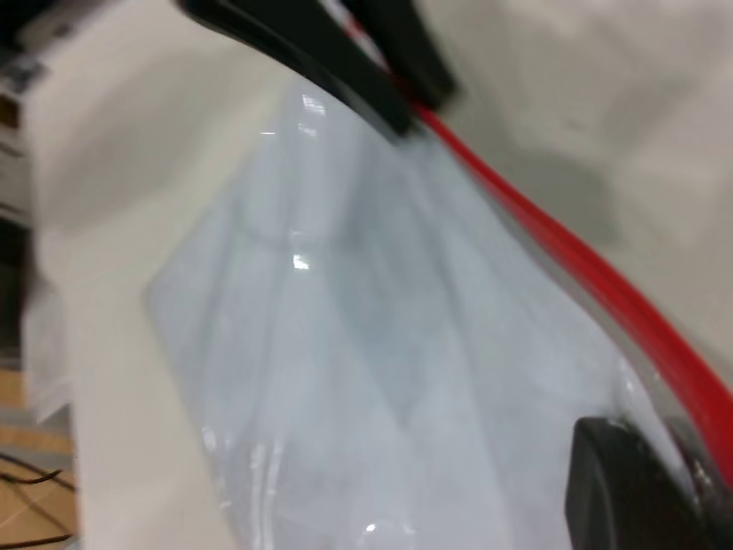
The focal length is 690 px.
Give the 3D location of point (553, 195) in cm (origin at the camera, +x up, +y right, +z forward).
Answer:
(3.2, 7.2, 26.2)

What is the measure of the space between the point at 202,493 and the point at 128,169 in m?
0.233

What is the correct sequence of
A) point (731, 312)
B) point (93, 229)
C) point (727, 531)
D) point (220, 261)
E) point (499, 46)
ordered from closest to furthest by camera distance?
point (727, 531), point (731, 312), point (499, 46), point (220, 261), point (93, 229)

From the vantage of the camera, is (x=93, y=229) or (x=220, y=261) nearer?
(x=220, y=261)

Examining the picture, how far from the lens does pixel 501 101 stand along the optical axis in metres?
0.288

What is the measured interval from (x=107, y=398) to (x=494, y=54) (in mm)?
274

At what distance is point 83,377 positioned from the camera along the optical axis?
1.365ft

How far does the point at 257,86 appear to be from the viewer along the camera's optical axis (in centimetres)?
40.2

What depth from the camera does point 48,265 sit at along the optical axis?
48.7cm

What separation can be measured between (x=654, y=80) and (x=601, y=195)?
0.044m

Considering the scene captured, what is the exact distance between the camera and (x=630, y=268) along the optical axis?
23.6 cm

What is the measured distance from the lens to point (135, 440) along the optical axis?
1.206 feet

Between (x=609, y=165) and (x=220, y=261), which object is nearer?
(x=609, y=165)

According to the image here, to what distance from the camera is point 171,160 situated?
434 millimetres

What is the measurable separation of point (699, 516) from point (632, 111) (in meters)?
0.176

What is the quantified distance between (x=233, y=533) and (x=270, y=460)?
1.47 inches

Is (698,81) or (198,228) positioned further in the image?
(198,228)

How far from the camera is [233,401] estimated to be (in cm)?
32.9

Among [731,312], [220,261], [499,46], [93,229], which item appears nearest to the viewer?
[731,312]

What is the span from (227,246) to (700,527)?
0.969 feet

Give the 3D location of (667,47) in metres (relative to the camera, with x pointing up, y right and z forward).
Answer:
(0.084, 0.110, 0.251)

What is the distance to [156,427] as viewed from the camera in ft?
1.181

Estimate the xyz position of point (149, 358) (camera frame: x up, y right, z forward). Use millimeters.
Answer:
(-43, -116, 386)
